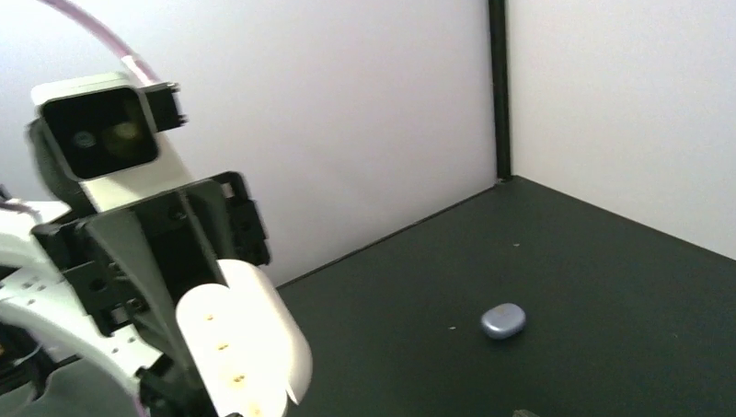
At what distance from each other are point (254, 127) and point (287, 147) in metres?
0.070

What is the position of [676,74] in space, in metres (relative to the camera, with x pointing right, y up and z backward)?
(0.451, 0.197, -0.578)

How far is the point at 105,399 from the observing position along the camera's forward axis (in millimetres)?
593

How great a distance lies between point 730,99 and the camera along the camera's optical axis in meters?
0.534

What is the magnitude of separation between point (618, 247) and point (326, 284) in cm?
50.7

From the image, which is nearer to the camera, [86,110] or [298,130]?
[86,110]

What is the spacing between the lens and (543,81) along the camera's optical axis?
792 mm

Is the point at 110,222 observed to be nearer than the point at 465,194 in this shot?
Yes

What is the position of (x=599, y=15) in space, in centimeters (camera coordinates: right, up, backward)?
(37.5, 31.4, -64.3)

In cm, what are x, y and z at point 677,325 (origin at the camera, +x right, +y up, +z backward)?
(40.2, -15.2, -51.1)

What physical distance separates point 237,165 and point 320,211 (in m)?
0.191

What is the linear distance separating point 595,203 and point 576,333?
359 millimetres

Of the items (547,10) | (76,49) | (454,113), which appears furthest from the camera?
(454,113)

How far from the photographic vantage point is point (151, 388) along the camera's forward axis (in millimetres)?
409

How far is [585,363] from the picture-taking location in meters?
0.491

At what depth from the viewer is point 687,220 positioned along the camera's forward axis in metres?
0.643

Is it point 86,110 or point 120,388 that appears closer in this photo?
point 86,110

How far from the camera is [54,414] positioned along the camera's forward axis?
0.589 metres

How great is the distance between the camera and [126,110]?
186 millimetres

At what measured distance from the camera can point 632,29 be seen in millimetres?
607

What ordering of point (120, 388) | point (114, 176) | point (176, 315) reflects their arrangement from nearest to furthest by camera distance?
point (176, 315) < point (114, 176) < point (120, 388)

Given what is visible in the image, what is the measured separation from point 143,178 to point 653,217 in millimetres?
788

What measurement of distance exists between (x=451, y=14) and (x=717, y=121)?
0.478m
